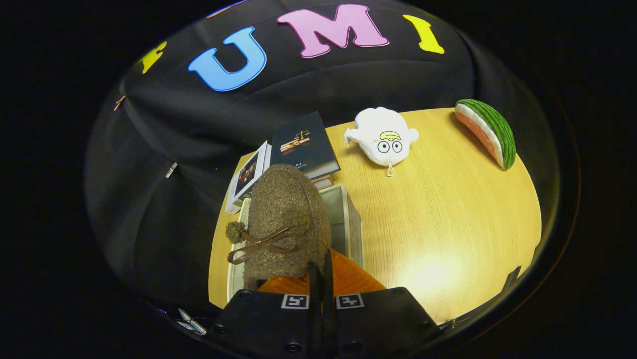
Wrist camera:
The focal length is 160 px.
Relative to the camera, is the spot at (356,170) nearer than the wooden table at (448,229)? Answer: no
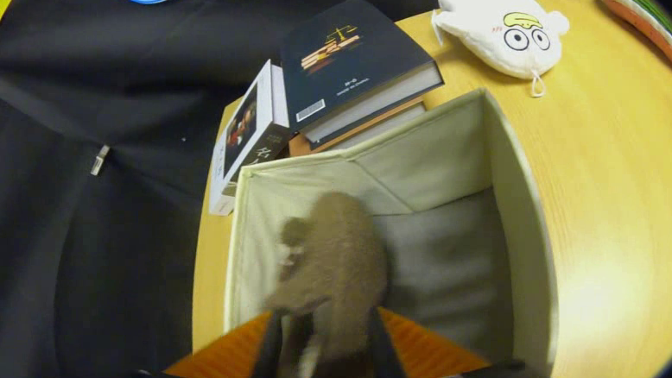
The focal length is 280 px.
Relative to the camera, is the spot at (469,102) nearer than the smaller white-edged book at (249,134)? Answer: yes
